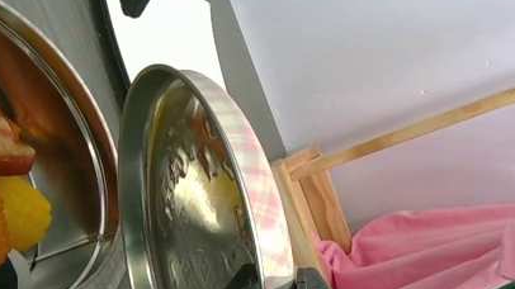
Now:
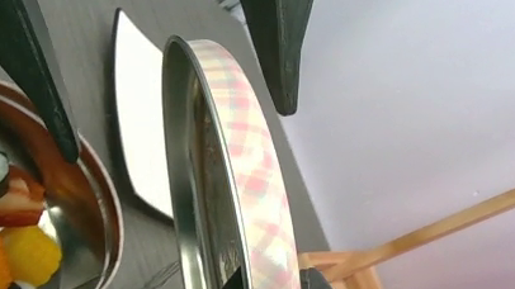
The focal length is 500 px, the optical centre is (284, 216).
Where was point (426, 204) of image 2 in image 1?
[376, 101]
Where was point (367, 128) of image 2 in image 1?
[322, 18]
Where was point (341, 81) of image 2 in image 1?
out of view
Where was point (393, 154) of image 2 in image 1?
[347, 47]
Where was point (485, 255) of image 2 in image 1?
[425, 151]
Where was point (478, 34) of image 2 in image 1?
out of view
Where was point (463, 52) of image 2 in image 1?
out of view
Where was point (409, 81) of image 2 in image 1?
out of view
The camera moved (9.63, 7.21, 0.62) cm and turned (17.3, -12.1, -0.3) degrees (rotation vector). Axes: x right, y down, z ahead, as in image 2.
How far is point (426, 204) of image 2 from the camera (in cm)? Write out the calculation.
Same point in image 1: (376, 101)
Lens distortion: small
Corrected for the turn = (376, 101) rotated by (-17.3, 12.1, 0.3) degrees = (489, 253)
Shift in x = 489 - 426 = 63 px
Pixels from centre = 489 - 284 = 205 px
Depth = (focal length * move right - pixels from centre * move ahead) / shift = (500 * 9.63 - 205 * 0.62) / 63 = (4815 - 127.1) / 63 = 4687.9 / 63 = 74.4 cm
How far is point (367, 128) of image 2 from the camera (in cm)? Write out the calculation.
Same point in image 1: (322, 18)
Lens distortion: small
Corrected for the turn = (322, 18) rotated by (-17.3, 12.1, 0.3) degrees = (426, 175)
Shift in x = 426 - 367 = 59 px
Pixels from centre = 426 - 284 = 142 px
Depth = (focal length * move right - pixels from centre * move ahead) / shift = (500 * 9.63 - 142 * 0.62) / 59 = (4815 - 88.04) / 59 = 4726.96 / 59 = 80.1 cm
